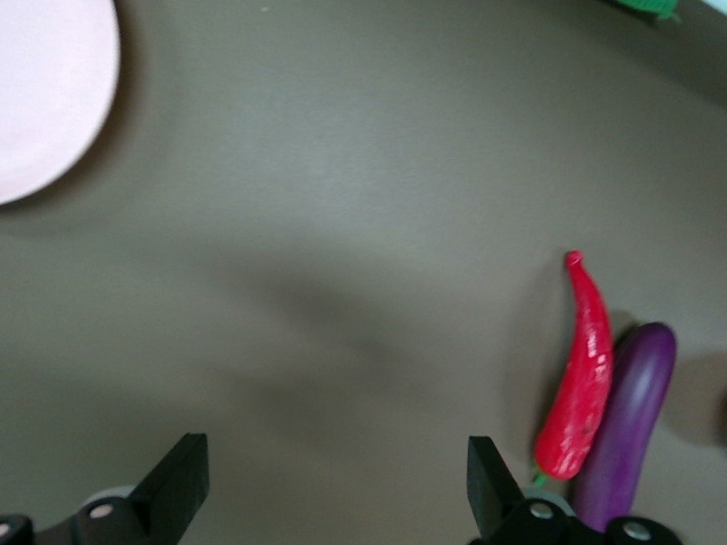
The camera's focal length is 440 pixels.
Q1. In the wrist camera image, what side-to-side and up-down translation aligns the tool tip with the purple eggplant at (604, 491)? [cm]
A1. Right by 17.6 centimeters, down by 9.9 centimeters.

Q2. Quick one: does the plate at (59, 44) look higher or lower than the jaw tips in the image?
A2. Higher.

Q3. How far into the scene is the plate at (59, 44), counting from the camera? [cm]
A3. 26.2 centimeters.

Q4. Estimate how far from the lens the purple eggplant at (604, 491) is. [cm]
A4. 30.4 centimeters.

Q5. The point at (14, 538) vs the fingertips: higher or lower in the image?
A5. Lower.

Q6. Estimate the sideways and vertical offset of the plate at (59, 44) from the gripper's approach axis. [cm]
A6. Left by 17.4 centimeters, up by 19.3 centimeters.

